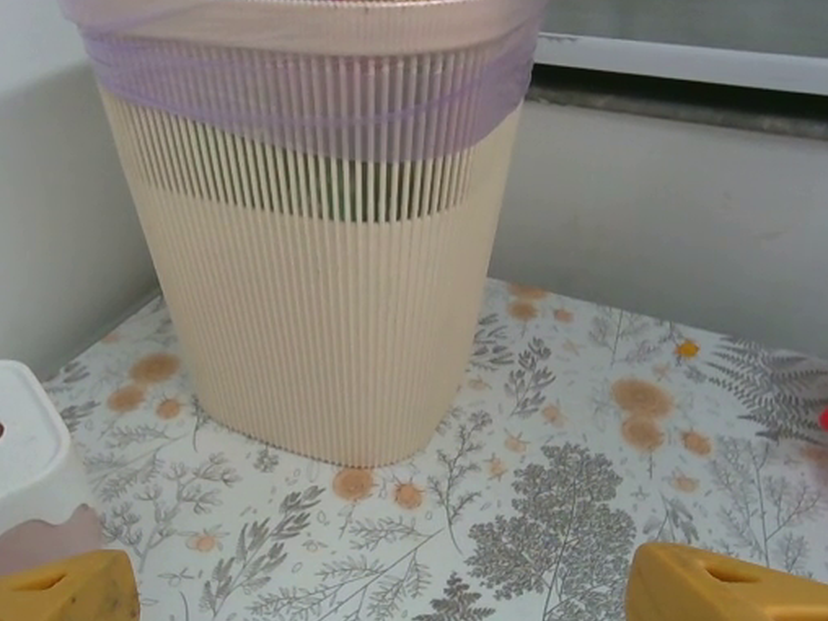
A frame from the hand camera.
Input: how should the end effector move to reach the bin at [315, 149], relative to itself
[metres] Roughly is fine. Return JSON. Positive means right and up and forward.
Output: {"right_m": -0.03, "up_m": 0.03, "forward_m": 0.23}
